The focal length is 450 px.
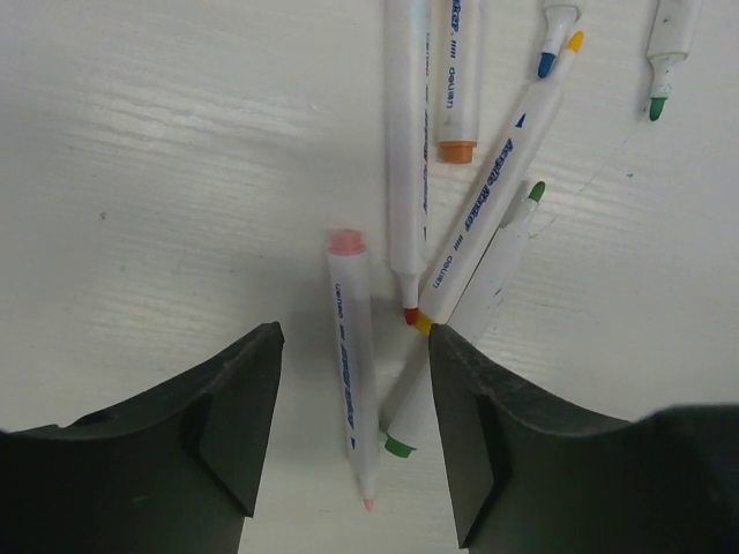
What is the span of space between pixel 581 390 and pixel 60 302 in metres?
0.197

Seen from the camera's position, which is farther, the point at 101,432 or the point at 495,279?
the point at 495,279

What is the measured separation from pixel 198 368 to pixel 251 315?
0.059 meters

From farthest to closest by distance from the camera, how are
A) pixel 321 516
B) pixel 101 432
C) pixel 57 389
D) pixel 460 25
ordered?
pixel 321 516, pixel 57 389, pixel 460 25, pixel 101 432

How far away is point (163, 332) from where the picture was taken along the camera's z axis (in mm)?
160

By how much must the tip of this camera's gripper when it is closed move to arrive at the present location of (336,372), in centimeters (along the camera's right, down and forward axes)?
(-0.8, 1.7, 2.0)

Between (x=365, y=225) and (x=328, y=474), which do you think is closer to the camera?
(x=365, y=225)

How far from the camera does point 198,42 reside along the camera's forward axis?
0.138m

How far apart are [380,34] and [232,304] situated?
102 millimetres

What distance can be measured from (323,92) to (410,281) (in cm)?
6.9

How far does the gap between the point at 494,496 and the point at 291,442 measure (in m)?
0.116

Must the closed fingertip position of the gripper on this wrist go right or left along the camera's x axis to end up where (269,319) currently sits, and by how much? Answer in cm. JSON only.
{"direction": "left", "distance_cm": 3.1}

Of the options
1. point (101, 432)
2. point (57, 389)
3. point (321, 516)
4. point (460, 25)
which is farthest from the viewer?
point (321, 516)

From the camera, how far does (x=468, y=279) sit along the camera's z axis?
160 millimetres

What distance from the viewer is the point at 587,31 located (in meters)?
0.148

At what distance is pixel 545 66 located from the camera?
14.5 centimetres

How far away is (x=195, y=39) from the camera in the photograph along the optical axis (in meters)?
0.138

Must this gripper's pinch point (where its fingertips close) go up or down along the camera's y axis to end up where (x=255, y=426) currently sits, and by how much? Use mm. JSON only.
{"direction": "down", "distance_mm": 21}

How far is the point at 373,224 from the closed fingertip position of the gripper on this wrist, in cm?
3.8

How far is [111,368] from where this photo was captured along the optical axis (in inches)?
6.34

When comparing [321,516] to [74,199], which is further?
[321,516]

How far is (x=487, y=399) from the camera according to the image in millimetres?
83

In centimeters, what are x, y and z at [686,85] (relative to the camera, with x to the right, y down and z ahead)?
(10.9, -6.9, 15.5)

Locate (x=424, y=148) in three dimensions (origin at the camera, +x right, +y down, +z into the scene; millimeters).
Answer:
(17, -44, 148)

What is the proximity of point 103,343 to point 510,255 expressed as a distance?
14.7 centimetres

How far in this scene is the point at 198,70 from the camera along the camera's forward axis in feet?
0.459

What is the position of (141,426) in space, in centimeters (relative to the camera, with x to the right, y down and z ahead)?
(-3.4, 2.1, 6.7)
